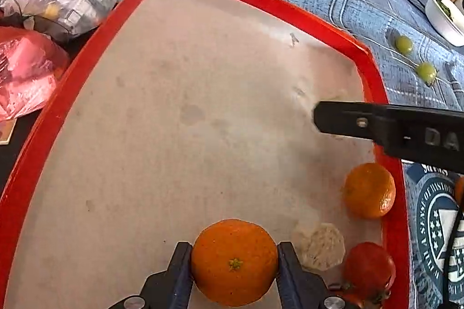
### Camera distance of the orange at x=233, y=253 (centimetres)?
Depth: 10.1 cm.

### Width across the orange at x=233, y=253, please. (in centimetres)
Close to 3.3 cm.

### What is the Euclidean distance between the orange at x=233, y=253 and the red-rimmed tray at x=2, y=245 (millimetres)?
It comes to 95 mm.

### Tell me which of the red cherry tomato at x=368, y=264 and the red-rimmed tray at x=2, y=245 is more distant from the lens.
The red cherry tomato is the farther one.

